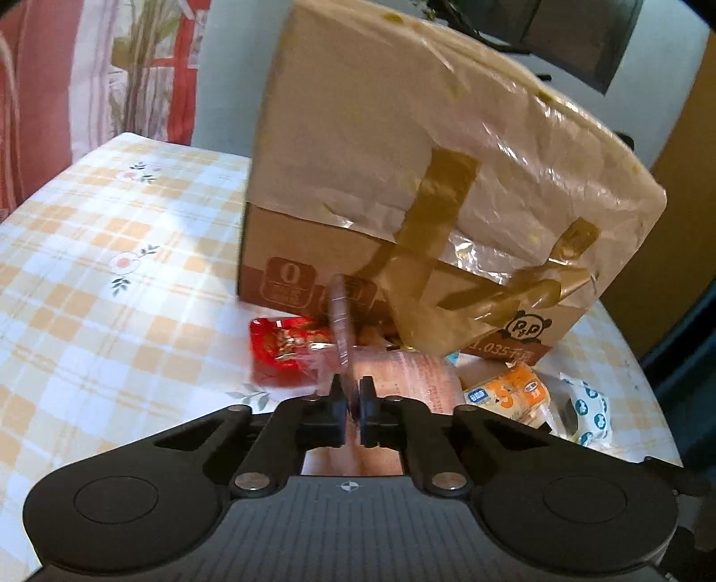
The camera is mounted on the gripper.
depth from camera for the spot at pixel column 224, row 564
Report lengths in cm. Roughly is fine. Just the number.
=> 4
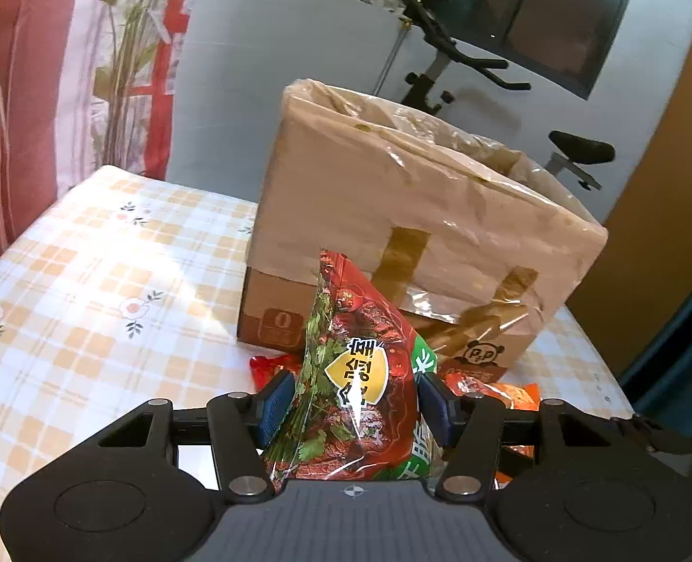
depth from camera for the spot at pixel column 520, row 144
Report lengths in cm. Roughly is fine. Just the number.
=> 128
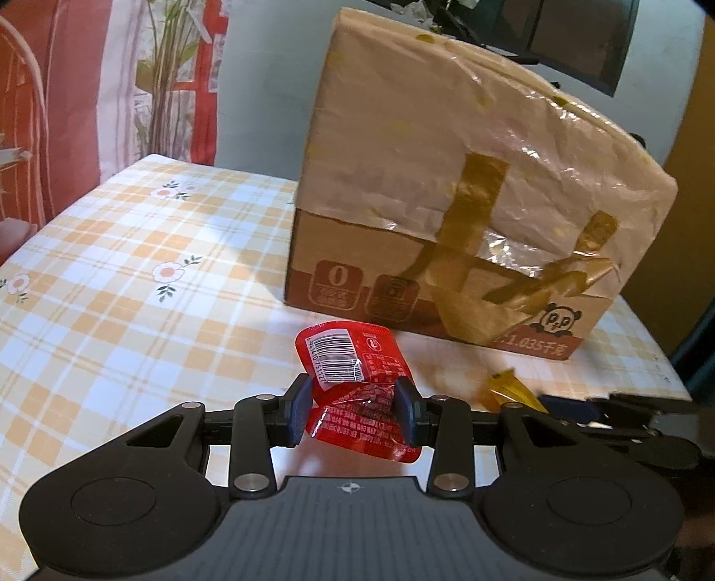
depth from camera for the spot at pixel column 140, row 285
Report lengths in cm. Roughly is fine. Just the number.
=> 24
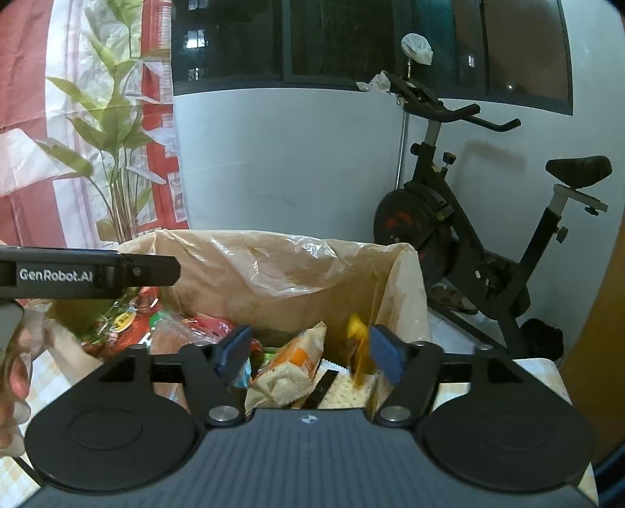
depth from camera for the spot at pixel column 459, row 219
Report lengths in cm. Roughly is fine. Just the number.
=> 100
